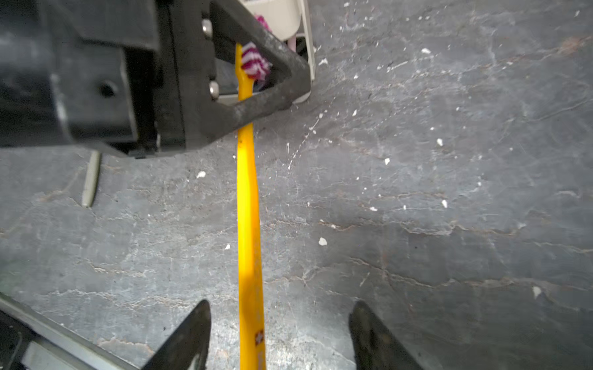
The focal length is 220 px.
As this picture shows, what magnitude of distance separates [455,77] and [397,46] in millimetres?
71

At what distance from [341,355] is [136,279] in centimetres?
22.2

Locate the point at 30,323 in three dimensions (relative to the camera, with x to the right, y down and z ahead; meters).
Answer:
(-0.315, 0.153, 0.247)

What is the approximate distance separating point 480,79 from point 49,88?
1.020 feet

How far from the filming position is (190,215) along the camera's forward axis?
0.249 metres

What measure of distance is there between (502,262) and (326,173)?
15.5 centimetres

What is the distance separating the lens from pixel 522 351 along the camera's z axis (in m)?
0.167

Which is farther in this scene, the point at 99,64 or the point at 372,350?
the point at 372,350

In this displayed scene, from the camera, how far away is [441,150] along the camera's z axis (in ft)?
0.716

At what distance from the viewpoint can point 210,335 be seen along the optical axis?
0.072 metres

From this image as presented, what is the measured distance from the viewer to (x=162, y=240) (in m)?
0.246

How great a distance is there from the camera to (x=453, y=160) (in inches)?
8.41

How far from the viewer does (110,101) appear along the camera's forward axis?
0.051 metres

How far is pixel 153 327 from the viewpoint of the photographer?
8.63 inches

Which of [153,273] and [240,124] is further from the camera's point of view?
[153,273]

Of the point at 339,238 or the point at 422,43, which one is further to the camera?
the point at 422,43

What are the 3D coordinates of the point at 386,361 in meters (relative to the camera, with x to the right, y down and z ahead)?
(0.026, 0.048, 0.067)

